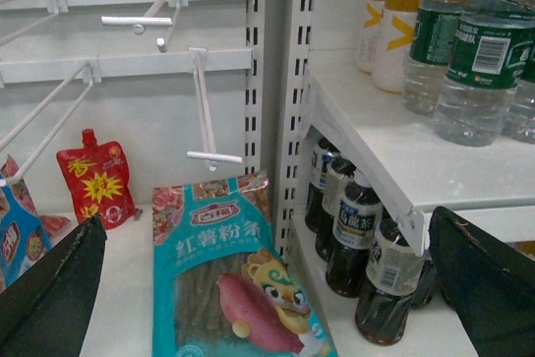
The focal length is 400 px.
[request] what is distance of the teal sweet-potato noodle packet at (235, 276) to the camera
(Unit: mm) A rough figure will do. Answer in JSON.
[reply] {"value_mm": 489}
[request] My hand camera: how far up or down to the teal sweet-potato noodle packet at (235, 276) from my aim in mm? A rough figure will do. Answer in JSON. Positive means down.
[reply] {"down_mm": 318}
